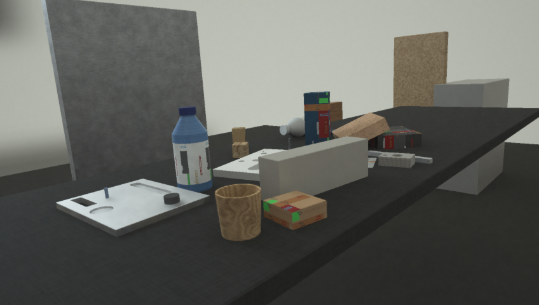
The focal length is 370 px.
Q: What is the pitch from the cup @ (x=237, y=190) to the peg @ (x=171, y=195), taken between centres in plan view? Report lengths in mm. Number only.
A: 158
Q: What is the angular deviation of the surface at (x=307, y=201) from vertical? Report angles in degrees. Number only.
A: 90
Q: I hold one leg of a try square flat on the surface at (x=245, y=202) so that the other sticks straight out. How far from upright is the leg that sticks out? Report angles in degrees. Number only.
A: 86
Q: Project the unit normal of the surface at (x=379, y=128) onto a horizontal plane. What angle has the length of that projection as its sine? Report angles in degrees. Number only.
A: 90
